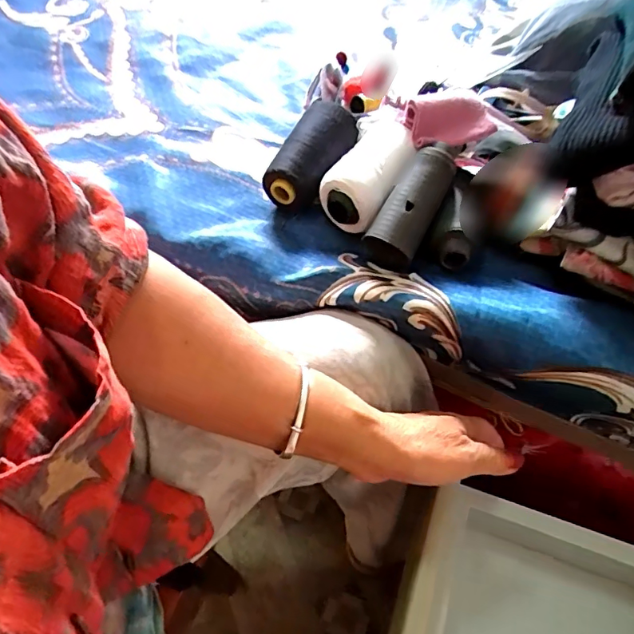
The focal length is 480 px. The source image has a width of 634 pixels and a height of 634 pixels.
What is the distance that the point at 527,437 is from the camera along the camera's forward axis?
434mm

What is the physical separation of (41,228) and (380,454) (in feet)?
0.750

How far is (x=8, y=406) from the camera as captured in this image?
185 mm

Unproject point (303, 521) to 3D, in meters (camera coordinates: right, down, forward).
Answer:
(-0.020, 0.298, 0.702)

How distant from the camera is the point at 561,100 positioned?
1.526 feet

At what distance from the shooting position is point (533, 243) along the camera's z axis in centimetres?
39.1

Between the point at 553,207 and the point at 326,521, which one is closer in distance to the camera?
the point at 553,207

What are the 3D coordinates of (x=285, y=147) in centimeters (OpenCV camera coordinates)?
(-2.8, -15.2, 43.2)

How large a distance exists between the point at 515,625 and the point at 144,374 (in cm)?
48.2

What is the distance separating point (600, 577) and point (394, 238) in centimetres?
36.3

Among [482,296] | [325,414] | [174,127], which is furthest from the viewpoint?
[174,127]

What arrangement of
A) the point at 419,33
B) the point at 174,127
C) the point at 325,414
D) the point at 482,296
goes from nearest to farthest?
the point at 325,414 < the point at 482,296 < the point at 174,127 < the point at 419,33

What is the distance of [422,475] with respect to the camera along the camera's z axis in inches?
12.36

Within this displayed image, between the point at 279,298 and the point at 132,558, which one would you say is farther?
the point at 279,298

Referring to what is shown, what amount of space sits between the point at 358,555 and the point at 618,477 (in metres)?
0.339

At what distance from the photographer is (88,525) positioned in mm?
219

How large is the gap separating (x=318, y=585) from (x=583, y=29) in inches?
28.38

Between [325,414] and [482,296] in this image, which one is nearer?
[325,414]

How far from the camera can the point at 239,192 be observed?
0.463m

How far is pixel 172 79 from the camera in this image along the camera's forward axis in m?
0.597

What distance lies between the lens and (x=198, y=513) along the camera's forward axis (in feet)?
1.122

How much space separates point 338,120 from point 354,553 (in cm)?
52.2

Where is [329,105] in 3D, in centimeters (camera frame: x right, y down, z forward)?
(1.2, -19.9, 45.1)
